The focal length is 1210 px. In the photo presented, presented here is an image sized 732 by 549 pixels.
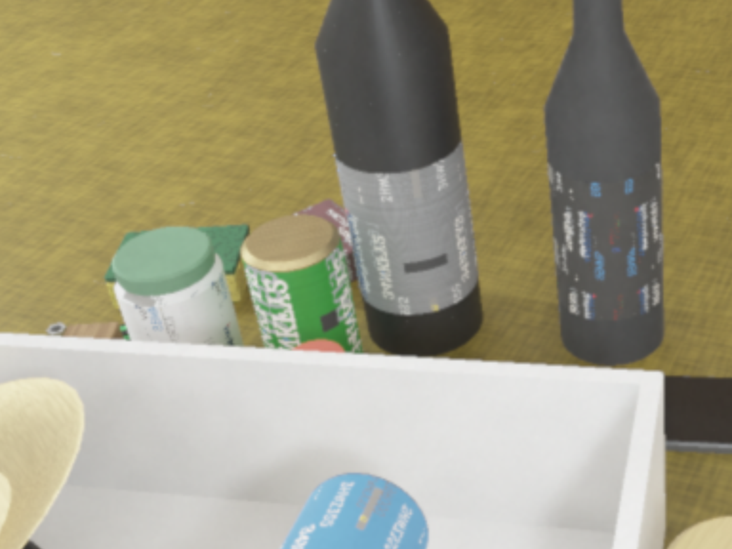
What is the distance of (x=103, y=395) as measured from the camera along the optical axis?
0.766 metres

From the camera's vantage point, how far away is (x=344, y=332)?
83.3 cm

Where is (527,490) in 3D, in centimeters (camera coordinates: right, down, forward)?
(9.6, 12.9, 71.1)

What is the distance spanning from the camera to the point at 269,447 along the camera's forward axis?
75.1cm

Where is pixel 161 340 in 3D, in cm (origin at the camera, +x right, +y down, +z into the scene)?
(-13.8, 4.5, 85.0)

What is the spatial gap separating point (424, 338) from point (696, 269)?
226 millimetres

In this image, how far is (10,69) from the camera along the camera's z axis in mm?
1448

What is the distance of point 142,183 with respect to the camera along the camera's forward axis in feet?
3.841

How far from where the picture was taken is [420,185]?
0.806 m

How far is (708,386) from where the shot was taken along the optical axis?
2.611 feet

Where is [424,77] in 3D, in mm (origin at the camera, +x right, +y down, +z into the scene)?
(37, -125, 768)

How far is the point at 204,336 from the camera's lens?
2.807 feet

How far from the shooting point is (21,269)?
1072mm
